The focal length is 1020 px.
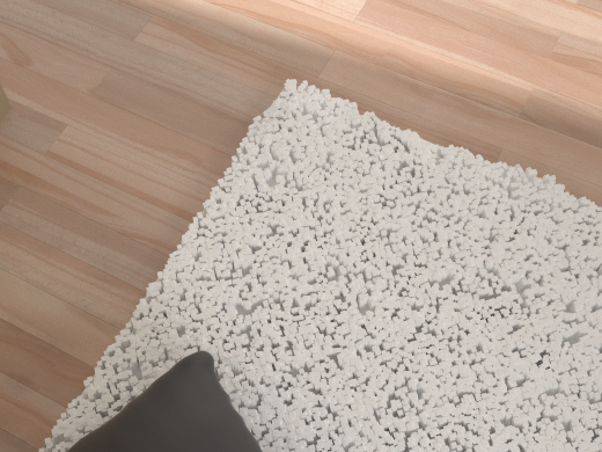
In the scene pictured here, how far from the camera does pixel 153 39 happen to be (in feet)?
7.32

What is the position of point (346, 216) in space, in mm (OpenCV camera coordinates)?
(86, -20, 1945)

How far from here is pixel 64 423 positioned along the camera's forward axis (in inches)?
68.9

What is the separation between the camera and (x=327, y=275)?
1890 millimetres

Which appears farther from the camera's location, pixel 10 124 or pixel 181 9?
pixel 181 9

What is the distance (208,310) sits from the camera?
185 cm

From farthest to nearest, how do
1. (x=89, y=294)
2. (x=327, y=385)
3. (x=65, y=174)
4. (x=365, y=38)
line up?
(x=365, y=38) > (x=65, y=174) > (x=89, y=294) > (x=327, y=385)

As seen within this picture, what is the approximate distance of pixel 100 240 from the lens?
198 centimetres

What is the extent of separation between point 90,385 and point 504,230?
0.80 meters

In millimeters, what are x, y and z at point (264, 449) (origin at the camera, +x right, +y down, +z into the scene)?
(-62, 371, 1720)

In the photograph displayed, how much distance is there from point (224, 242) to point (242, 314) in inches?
5.7

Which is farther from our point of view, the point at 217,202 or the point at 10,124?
the point at 10,124

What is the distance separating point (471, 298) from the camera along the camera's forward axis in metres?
1.85

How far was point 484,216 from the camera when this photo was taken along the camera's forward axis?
1940mm

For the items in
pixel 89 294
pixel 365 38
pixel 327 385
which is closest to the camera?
pixel 327 385

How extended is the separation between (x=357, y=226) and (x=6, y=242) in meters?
0.69

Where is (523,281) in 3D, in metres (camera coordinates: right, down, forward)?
(0.40, 0.10, 1.86)

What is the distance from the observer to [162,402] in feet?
5.29

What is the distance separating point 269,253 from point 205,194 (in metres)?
0.21

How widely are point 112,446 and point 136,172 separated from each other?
663 millimetres

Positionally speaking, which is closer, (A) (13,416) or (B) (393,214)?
(A) (13,416)

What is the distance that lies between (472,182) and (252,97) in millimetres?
498

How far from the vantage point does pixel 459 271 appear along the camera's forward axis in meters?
1.88
